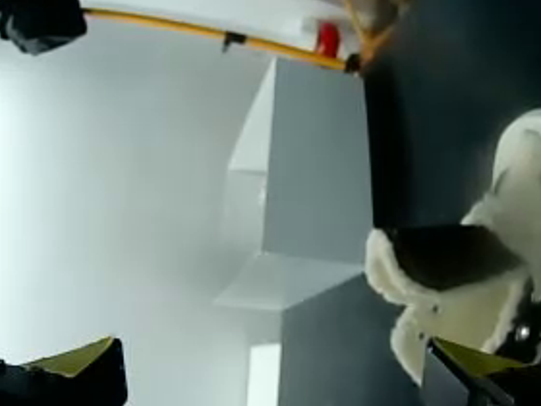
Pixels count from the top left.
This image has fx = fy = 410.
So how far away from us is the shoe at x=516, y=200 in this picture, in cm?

17.7

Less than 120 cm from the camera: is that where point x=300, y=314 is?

yes

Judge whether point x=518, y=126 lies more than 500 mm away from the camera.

no

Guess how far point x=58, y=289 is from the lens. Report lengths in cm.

150.9

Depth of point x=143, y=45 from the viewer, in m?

1.973

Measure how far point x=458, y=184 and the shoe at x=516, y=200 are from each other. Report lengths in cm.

17.4

